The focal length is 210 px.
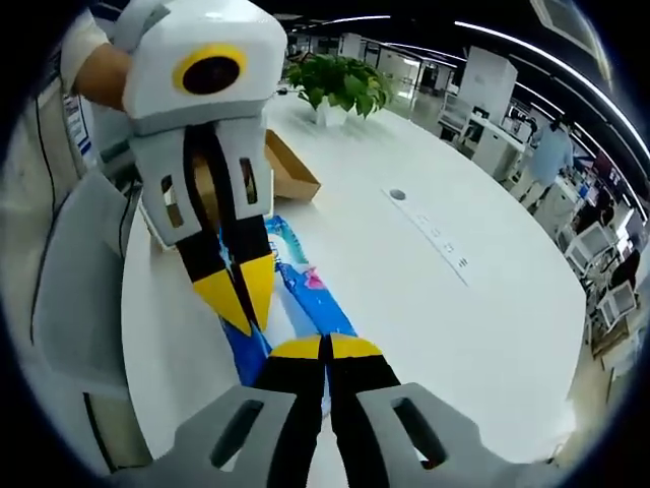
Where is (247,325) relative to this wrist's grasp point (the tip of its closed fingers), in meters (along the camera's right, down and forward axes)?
(-0.056, -0.007, -0.018)

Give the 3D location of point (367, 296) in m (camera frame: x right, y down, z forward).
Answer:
(0.058, 0.080, 0.294)

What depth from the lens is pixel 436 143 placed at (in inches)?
30.53

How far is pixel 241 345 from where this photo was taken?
0.367ft

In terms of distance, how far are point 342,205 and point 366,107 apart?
41.3cm

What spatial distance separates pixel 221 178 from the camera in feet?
0.345

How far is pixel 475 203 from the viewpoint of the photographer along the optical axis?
498 mm

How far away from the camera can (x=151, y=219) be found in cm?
7.7

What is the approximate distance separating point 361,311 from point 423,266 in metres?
0.141

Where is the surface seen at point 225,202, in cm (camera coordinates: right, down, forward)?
(-5.5, -2.0, 10.7)

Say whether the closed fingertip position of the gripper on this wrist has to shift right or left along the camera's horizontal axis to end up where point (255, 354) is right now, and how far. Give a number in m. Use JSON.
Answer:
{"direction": "left", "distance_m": 0.053}

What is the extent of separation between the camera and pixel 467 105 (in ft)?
6.952

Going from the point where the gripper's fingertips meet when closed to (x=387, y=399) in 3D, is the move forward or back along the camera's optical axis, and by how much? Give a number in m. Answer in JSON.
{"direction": "back", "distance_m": 0.078}

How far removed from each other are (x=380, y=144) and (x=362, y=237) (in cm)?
44.4

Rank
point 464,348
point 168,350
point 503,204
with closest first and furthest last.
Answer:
point 168,350 → point 464,348 → point 503,204

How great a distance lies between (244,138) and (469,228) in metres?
0.497

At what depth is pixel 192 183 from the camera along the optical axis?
9.2 centimetres

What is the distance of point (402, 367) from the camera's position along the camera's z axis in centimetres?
22.7

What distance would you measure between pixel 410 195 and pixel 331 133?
0.375 metres

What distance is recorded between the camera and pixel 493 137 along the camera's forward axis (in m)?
1.925

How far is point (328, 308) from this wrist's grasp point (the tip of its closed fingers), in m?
0.027

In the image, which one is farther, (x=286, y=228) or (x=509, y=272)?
(x=509, y=272)

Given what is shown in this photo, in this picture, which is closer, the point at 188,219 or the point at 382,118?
the point at 188,219

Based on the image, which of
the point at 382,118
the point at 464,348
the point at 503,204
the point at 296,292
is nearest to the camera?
the point at 296,292

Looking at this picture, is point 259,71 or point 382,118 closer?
point 259,71

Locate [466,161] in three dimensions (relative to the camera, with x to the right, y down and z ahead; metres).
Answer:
(0.589, -0.331, 0.712)

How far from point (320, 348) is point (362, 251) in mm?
262
